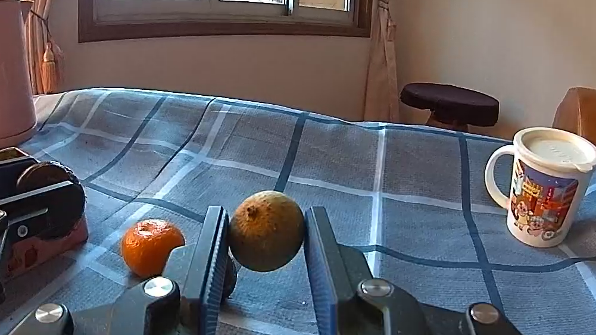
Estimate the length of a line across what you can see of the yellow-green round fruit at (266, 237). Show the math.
Actual size ≈ 2.6 cm
Edges: (266, 190), (266, 272)
Size in the image = 272 - 190 = 82 px
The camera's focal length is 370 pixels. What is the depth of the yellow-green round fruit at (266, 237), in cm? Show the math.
Distance from the camera = focal length × actual size / size in the image = 370 × 2.6 / 82 = 11.7 cm
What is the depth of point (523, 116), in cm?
189.9
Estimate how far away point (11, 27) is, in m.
0.433
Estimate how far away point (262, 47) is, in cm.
174.2
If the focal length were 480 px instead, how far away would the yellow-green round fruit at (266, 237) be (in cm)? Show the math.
Distance from the camera = focal length × actual size / size in the image = 480 × 2.6 / 82 = 15.2 cm
